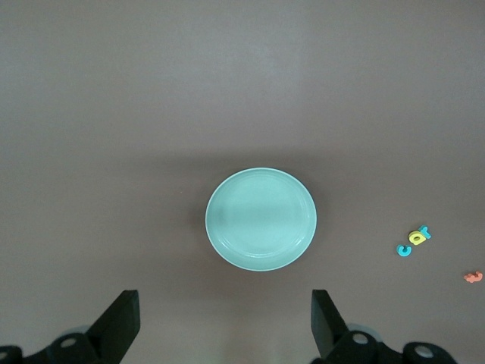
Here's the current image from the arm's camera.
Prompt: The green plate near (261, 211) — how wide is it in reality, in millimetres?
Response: approximately 197 millimetres

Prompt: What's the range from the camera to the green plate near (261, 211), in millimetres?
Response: approximately 542 millimetres

